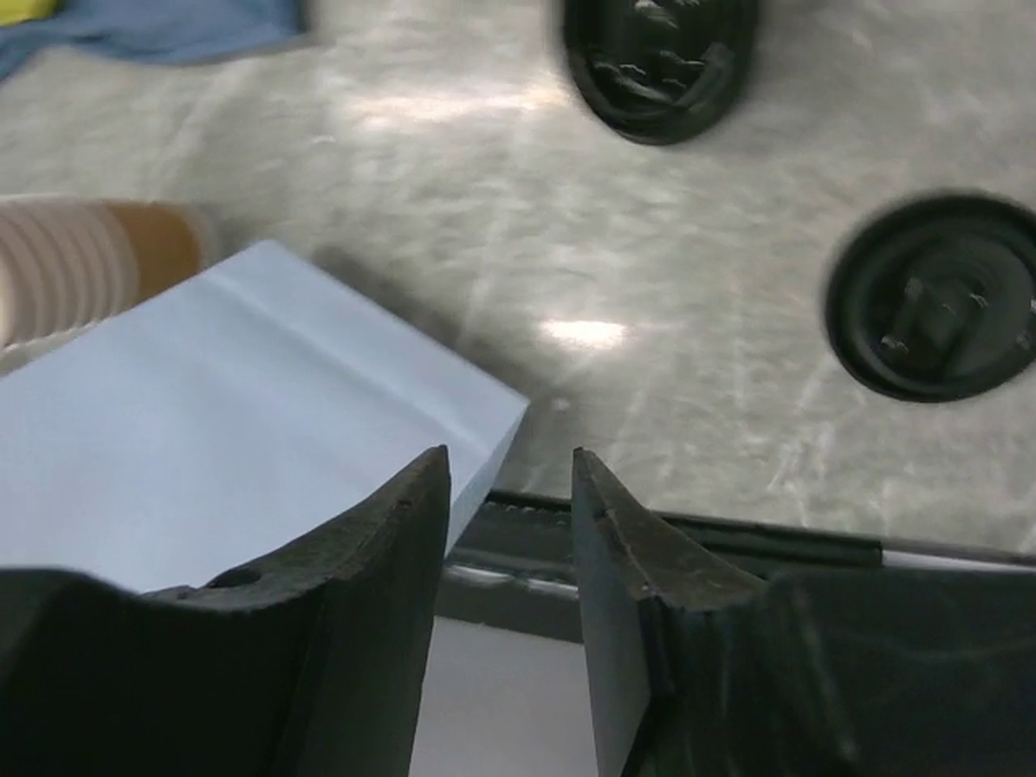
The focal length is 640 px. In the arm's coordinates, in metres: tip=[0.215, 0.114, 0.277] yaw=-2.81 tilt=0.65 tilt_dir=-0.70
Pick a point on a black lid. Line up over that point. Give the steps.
Black lid: at (929, 316)
Where the gripper would land: (686, 282)
Error right in the image ≈ 0.111 m
Error up in the image ≈ 0.009 m, ignoring height (the point only appears below the landing spot because of the viewpoint)
Image right, in the arm's axes = (cos(yaw), sin(yaw)) = (cos(-2.81), sin(-2.81)) = (-0.946, -0.326)
Image up, in the arm's axes = (-sin(yaw), cos(yaw)) = (0.326, -0.946)
Move = error right × image right + error up × image up = 0.111 × (-0.946, -0.326) + 0.009 × (0.326, -0.946) = (-0.102, -0.045) m
Target = tip + move = (0.215, 0.114) + (-0.102, -0.045) = (0.113, 0.069) m
Length of the move = √((-0.102)² + (-0.045)²) = 0.111 m
Lined up already (within 0.02 m)? 0.111 ≥ 0.02, so no
